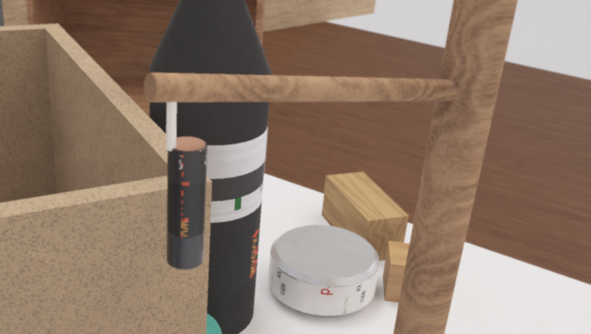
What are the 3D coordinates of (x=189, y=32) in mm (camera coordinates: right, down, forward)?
(-61, -78, 407)

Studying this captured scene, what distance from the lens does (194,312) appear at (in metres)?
0.361

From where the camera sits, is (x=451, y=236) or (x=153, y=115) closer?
(x=451, y=236)

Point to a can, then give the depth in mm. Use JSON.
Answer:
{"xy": [323, 271], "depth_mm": 516}

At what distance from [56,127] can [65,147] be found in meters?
0.026

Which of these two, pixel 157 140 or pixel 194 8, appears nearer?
pixel 157 140

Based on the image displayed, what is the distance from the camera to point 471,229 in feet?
8.540

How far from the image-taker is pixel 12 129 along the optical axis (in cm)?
56.5

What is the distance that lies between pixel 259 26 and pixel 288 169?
1.417 m

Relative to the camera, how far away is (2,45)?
0.535 meters

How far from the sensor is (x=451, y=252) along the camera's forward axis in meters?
0.356

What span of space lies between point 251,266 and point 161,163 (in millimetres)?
153

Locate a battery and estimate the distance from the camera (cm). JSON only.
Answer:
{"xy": [186, 202], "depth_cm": 25.6}

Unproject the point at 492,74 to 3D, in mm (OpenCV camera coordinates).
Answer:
(89, -42, 317)

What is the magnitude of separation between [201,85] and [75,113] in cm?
28.7

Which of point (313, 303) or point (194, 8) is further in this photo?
point (313, 303)

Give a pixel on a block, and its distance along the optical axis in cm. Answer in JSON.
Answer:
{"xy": [364, 210], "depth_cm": 59.3}

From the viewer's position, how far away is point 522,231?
2.622 meters

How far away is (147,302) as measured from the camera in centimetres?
34.3

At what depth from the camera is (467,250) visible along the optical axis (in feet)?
2.067
